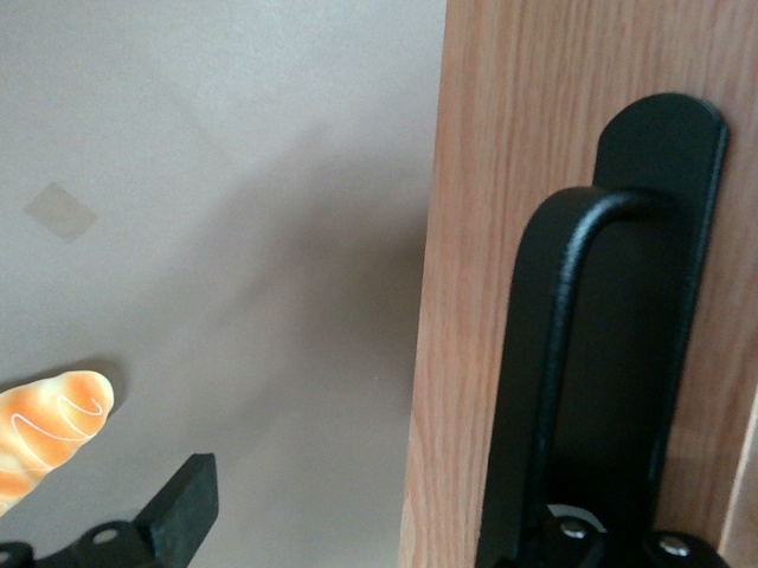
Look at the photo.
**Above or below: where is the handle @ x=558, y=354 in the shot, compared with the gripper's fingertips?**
In the shot, the handle @ x=558, y=354 is above the gripper's fingertips.

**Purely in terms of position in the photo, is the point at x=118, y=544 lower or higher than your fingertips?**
In the photo, the point at x=118, y=544 appears lower than the fingertips.

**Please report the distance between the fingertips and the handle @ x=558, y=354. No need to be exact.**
I'd put it at 9 cm.

